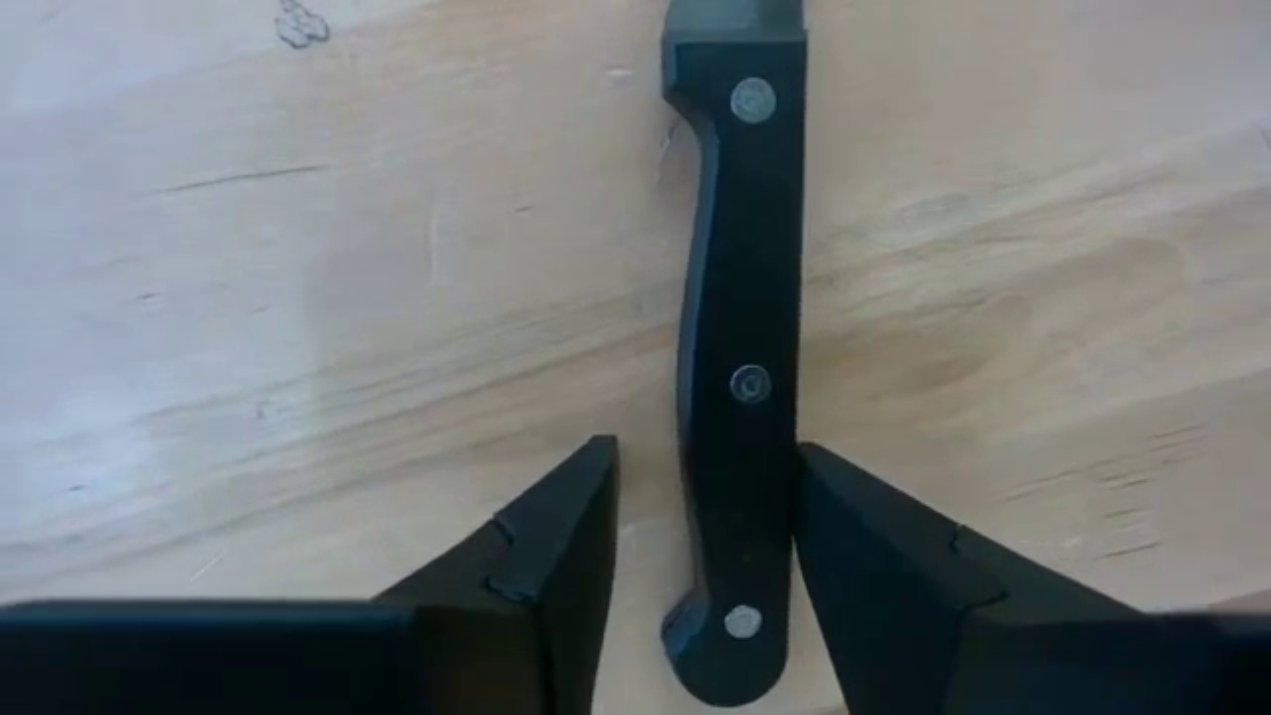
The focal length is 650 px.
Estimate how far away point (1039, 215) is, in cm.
10.0
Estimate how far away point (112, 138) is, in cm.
8.7
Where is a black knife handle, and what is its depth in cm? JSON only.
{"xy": [735, 80], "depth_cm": 8.1}
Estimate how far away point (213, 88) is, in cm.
8.7
